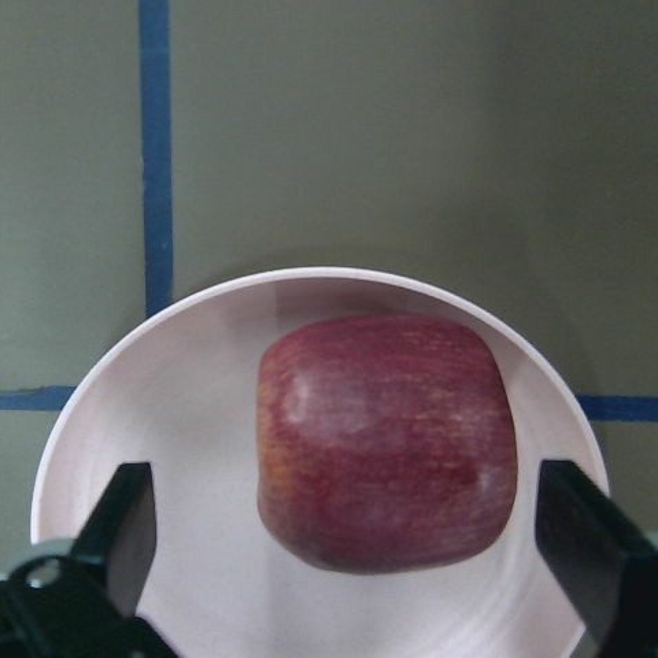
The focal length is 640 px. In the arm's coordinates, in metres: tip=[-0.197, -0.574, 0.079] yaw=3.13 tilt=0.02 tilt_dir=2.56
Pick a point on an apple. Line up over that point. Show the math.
Apple: at (388, 455)
Where the gripper would land: (343, 482)
Offset right in the image ≈ 0.011 m
Offset up in the image ≈ 0.008 m
Image right, in the arm's axes = (cos(yaw), sin(yaw)) = (cos(3.13), sin(3.13)) = (-1.000, 0.012)
Image up, in the arm's axes = (-sin(yaw), cos(yaw)) = (-0.012, -1.000)
Move = offset right × image right + offset up × image up = 0.011 × (-1.000, 0.012) + 0.008 × (-0.012, -1.000) = (-0.011, -0.008) m
New position = tip + move = (-0.197, -0.574) + (-0.011, -0.008) = (-0.208, -0.582) m
Length of the move = √((-0.011)² + (-0.008)²) = 0.014 m
Lined up before moving (within 0.02 m)? 0.014 < 0.02, so yes
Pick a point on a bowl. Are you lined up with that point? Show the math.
Bowl: at (169, 398)
Where the gripper would land: (343, 482)
Offset right in the image ≈ -0.056 m
Offset up in the image ≈ 0.000 m
Image right, in the arm's axes = (cos(yaw), sin(yaw)) = (cos(3.13), sin(3.13)) = (-1.000, 0.012)
Image up, in the arm's axes = (-sin(yaw), cos(yaw)) = (-0.012, -1.000)
Move = offset right × image right + offset up × image up = -0.056 × (-1.000, 0.012) + 0.000 × (-0.012, -1.000) = (0.056, -0.001) m
New position = tip + move = (-0.197, -0.574) + (0.056, -0.001) = (-0.141, -0.575) m
Length of the move = √(0.056² + (-0.001)²) = 0.056 m
Lined up (within 0.02 m)? 0.056 ≥ 0.02, so no
